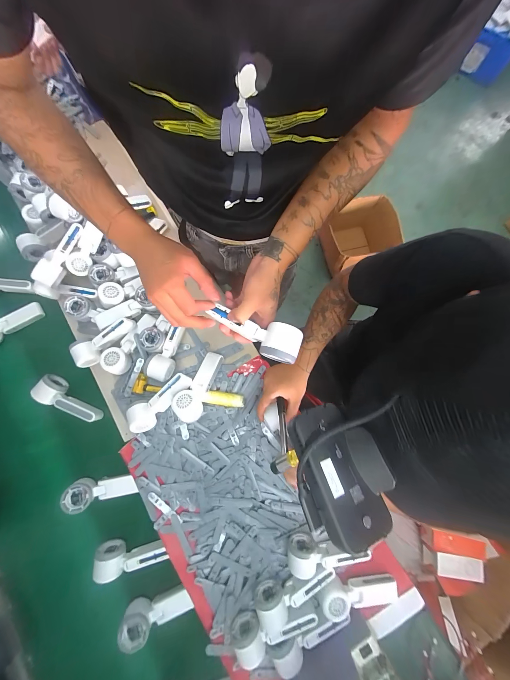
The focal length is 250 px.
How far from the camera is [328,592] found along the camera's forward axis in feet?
1.615

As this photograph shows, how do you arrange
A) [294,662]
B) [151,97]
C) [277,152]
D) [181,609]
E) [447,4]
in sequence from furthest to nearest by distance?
1. [181,609]
2. [294,662]
3. [277,152]
4. [151,97]
5. [447,4]

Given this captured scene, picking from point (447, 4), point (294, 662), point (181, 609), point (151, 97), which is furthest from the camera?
point (181, 609)

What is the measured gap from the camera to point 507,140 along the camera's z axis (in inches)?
70.82

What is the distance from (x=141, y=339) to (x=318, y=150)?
1.675 feet

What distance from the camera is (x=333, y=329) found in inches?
22.35

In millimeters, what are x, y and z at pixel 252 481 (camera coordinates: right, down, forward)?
(-5, 318, 558)

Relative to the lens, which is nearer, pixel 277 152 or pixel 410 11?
pixel 410 11

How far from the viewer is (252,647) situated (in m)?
0.467

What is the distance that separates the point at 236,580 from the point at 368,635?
0.846 ft

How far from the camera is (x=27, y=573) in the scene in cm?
56.2

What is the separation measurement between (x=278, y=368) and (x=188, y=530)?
1.325ft

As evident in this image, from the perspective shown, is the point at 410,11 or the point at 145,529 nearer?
the point at 410,11

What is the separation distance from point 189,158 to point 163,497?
63.4 centimetres

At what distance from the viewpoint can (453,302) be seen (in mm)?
323

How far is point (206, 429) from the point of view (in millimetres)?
579

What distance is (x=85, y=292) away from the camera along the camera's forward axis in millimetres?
632

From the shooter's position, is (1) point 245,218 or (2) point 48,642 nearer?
(1) point 245,218

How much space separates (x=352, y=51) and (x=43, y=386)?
30.40 inches

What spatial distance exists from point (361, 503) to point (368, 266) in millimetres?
443

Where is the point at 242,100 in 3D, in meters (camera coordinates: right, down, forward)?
(-0.011, -0.208, 0.215)

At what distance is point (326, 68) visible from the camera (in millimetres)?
193

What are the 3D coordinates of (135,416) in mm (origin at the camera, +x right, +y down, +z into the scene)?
(-267, 171, 552)
